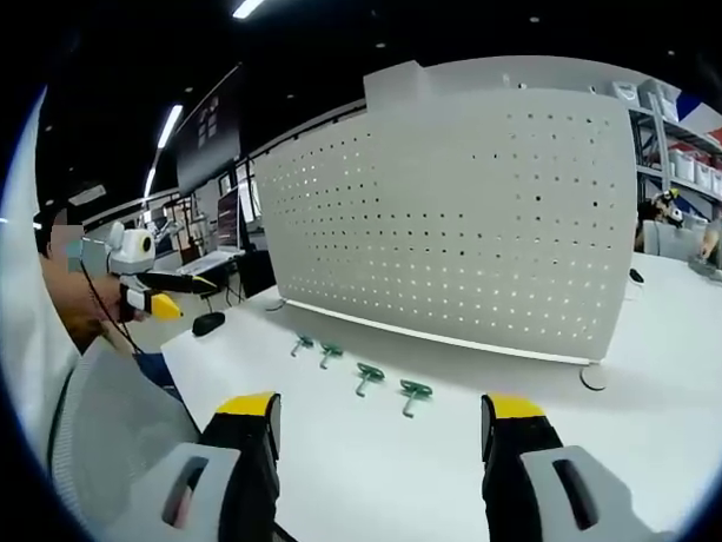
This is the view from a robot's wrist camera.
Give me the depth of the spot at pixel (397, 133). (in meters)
0.313

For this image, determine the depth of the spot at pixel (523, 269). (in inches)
10.7

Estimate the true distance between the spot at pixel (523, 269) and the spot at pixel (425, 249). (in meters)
0.142

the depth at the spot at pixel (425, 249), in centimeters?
35.2

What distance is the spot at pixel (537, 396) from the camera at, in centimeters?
22.5

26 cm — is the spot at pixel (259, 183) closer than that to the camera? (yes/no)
No.

